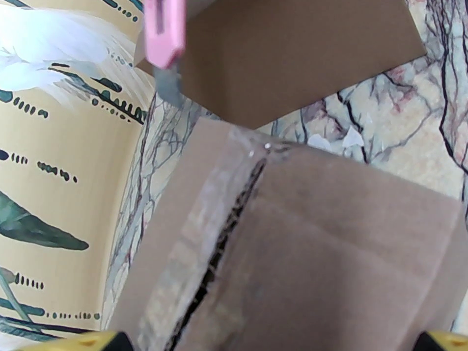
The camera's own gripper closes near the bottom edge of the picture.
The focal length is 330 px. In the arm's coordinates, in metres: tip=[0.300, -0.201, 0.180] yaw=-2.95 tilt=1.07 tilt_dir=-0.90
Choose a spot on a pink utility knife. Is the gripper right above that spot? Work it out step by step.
Pink utility knife: at (164, 19)
Going straight down, the gripper lands at: (403, 325)
Offset right in the image ≈ -0.026 m
Offset up in the image ≈ 0.133 m
Image right, in the arm's axes = (cos(yaw), sin(yaw)) = (cos(-2.95), sin(-2.95)) = (-0.982, -0.190)
Image up, in the arm's axes = (-sin(yaw), cos(yaw)) = (0.190, -0.982)
Move = offset right · image right + offset up · image up = -0.026 · (-0.982, -0.190) + 0.133 · (0.190, -0.982) = (0.051, -0.126) m
Target = tip + move = (0.300, -0.201) + (0.051, -0.126) = (0.351, -0.327) m
Length of the move = √(0.051² + (-0.126)²) = 0.136 m
Lined up (within 0.02 m)? 0.136 ≥ 0.02, so no
